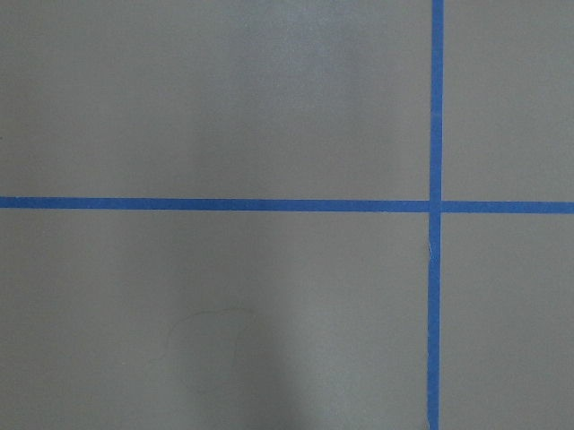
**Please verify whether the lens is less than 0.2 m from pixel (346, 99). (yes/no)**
No.

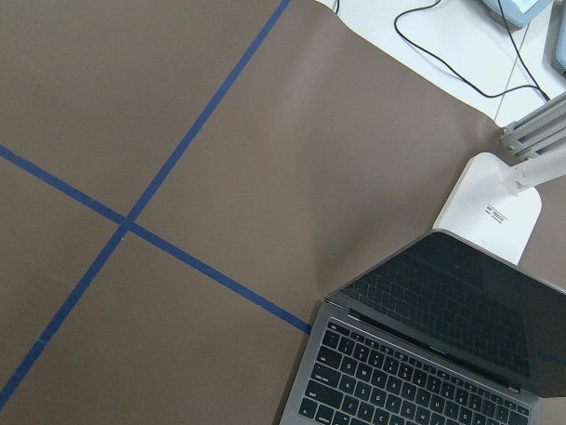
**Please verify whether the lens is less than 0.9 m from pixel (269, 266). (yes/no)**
Yes.

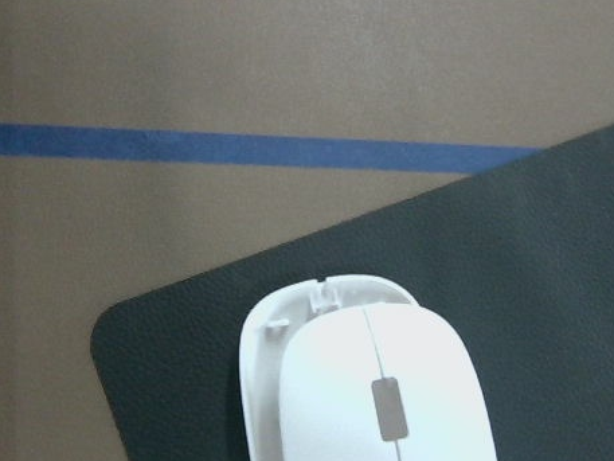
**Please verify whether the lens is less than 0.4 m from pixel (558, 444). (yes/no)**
Yes.

